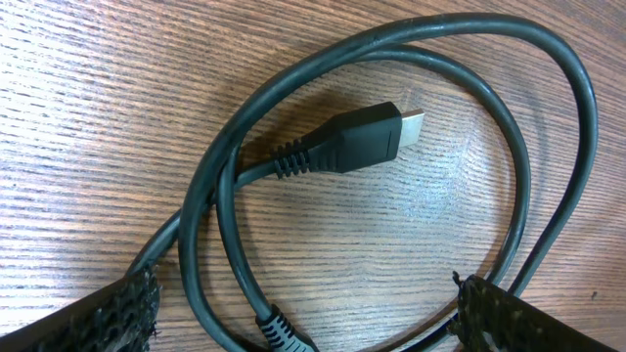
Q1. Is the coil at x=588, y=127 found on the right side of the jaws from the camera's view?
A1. Yes

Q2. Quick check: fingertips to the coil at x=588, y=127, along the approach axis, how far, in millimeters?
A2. 68 millimeters

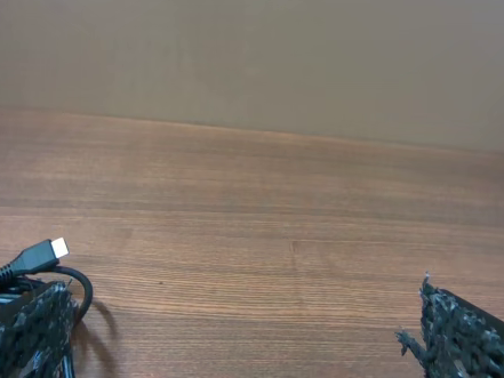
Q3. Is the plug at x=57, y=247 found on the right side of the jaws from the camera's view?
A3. No

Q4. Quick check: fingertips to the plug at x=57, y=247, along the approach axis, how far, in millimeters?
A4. 162 millimeters

